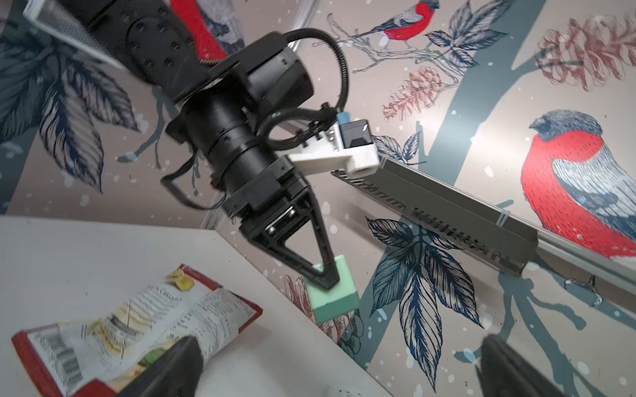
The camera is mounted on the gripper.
**Question:** How far away from the viewer does the spot at column 118, row 271 sit? Reply in plain English.
**Answer:** Estimated at 559mm.

**Question:** What's the camera depth reading for the plug at column 333, row 297? Reply in plain English.
**Answer:** It's roughly 236mm from the lens.

**Question:** Is the distance from the camera to the spot at column 329, row 161 greater than the distance to the spot at column 432, row 293? Answer yes or no.
**Answer:** no

**Question:** Looking at this photo, what's the depth of the spot at column 392, row 19? Reply in plain English.
**Answer:** It's 776mm away.

